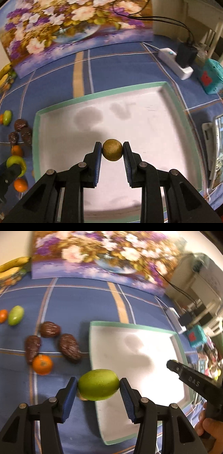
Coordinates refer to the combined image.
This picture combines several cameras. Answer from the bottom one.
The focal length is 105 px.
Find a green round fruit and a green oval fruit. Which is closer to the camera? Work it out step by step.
Green round fruit: pixel (98, 384), depth ≈ 10.8 cm
Green oval fruit: pixel (15, 315), depth ≈ 17.2 cm
Compare the depths: 10.8 < 17.2
Answer: green round fruit
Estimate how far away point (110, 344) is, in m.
0.23
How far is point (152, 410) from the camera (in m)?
0.06
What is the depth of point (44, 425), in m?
0.05
